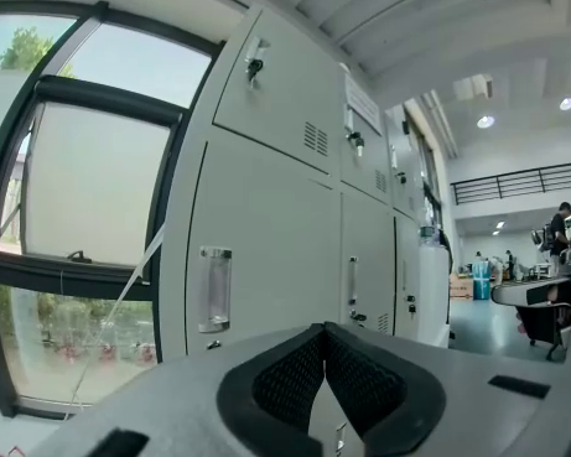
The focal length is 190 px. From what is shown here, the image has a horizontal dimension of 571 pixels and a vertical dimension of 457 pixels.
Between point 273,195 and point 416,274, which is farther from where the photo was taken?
point 416,274

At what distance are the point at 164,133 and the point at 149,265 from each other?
0.673 metres

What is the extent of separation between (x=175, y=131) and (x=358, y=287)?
1.081 metres

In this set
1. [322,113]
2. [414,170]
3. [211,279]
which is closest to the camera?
[211,279]

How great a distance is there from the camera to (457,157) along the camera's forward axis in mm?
4298

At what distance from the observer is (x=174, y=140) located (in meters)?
0.854

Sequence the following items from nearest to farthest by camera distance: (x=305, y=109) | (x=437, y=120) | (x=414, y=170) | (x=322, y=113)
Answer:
(x=305, y=109) → (x=322, y=113) → (x=414, y=170) → (x=437, y=120)

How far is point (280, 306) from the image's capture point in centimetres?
28.7

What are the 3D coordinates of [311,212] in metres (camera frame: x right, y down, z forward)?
(0.049, -0.031, 0.350)

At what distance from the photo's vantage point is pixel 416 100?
10.329 feet

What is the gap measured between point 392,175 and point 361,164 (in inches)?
8.57

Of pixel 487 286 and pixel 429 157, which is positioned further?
pixel 429 157

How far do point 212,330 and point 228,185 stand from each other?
0.645ft

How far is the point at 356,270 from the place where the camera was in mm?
411

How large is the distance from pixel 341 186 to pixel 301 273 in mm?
223

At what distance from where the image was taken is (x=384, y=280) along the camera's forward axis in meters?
0.491

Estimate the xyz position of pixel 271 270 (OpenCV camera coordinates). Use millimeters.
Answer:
(-22, 65, 287)

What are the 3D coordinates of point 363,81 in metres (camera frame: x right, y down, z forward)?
(0.643, -1.326, 1.319)

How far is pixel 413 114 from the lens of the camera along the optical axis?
136.21 inches

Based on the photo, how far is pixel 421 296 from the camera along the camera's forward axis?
0.701 meters

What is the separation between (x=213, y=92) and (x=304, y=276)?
1.122 ft

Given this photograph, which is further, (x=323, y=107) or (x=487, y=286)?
(x=487, y=286)

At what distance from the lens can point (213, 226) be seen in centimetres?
24.6
